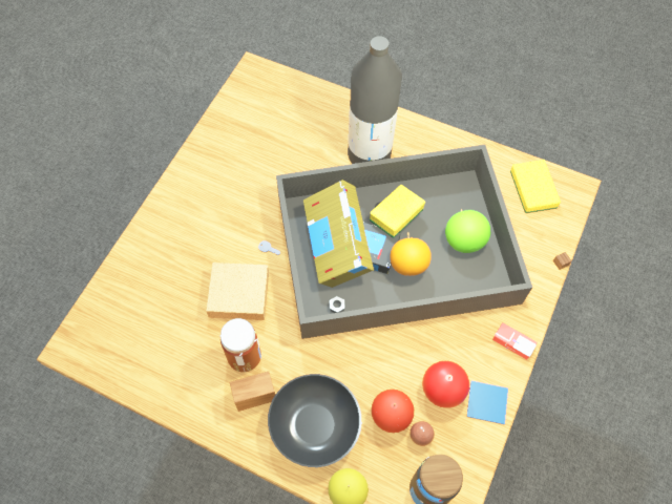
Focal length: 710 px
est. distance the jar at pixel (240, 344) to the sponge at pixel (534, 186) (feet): 2
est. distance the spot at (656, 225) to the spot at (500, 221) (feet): 4
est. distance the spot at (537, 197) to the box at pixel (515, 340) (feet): 1
